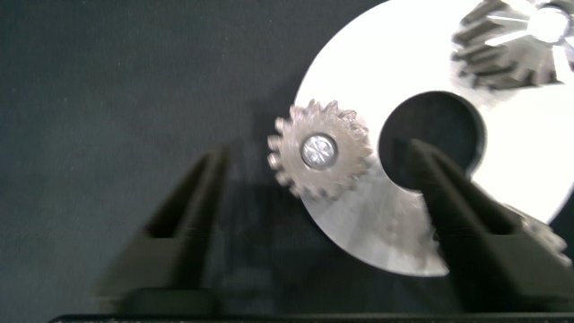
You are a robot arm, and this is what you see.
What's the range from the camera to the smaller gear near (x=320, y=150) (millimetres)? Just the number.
118
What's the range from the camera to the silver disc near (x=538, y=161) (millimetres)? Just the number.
136
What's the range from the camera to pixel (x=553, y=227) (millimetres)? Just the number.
146
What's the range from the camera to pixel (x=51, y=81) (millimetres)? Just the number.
162
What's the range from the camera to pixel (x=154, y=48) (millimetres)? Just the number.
153
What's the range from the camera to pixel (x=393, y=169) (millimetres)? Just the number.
149
